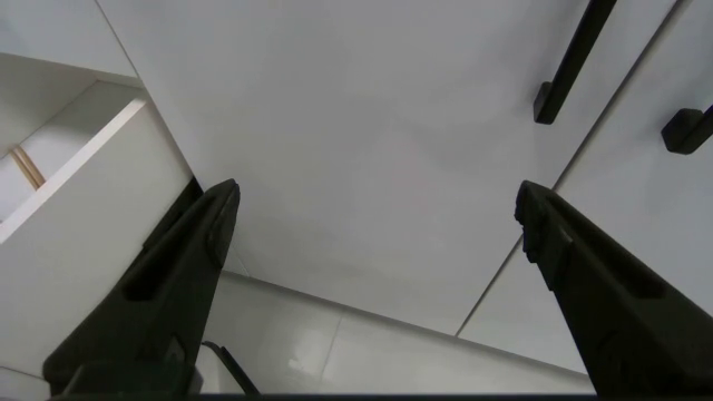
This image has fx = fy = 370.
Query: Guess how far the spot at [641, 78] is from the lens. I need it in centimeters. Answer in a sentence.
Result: Seen from the camera, the spot at [641, 78] lies at a depth of 22.2 cm.
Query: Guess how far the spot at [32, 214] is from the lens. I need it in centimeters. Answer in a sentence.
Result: Seen from the camera, the spot at [32, 214] lies at a depth of 31.0 cm.
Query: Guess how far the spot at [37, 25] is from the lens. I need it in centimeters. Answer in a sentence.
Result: Seen from the camera, the spot at [37, 25] lies at a depth of 34.3 cm.
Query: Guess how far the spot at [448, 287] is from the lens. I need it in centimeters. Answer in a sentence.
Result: Seen from the camera, the spot at [448, 287] lies at a depth of 49.1 cm.
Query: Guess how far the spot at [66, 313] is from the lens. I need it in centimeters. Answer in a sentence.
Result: Seen from the camera, the spot at [66, 313] lies at a depth of 35.9 cm.
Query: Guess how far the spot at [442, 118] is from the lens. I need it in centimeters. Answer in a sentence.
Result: Seen from the camera, the spot at [442, 118] lies at a depth of 28.4 cm.
